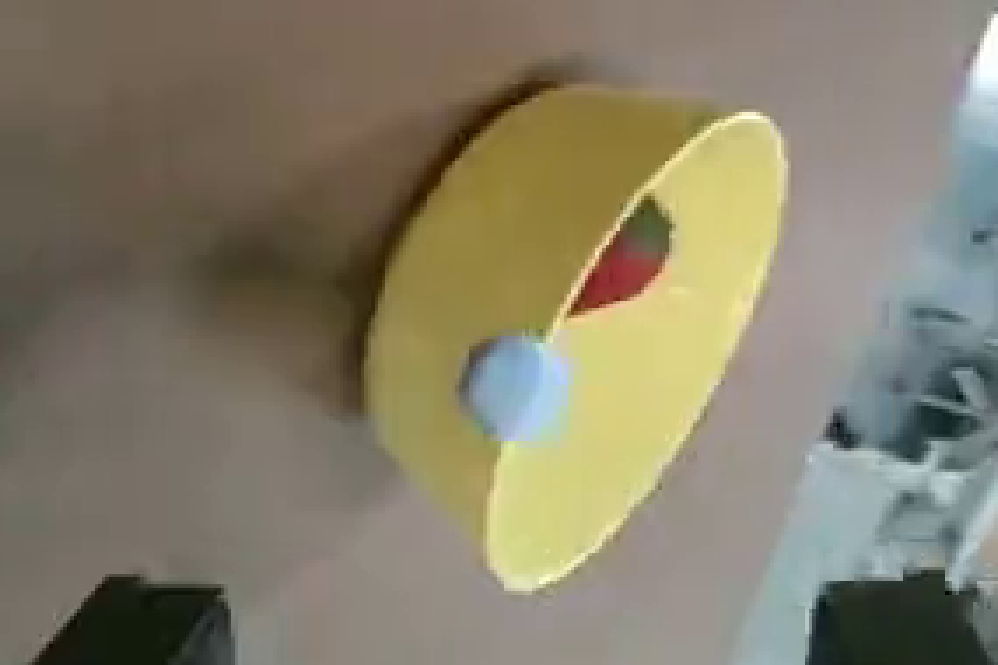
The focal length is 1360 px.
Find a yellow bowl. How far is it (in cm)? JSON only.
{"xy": [544, 495], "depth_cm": 32.5}
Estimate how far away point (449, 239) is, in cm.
27.3
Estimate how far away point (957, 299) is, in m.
5.392
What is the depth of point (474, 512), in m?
0.272
